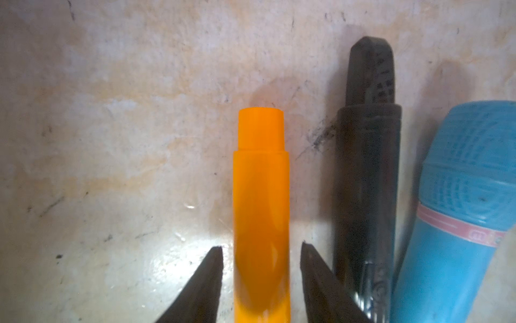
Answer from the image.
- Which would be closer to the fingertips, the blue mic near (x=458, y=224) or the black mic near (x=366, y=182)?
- the black mic
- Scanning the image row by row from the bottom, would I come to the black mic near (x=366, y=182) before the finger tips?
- no
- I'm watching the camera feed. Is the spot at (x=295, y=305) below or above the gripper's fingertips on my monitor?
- below
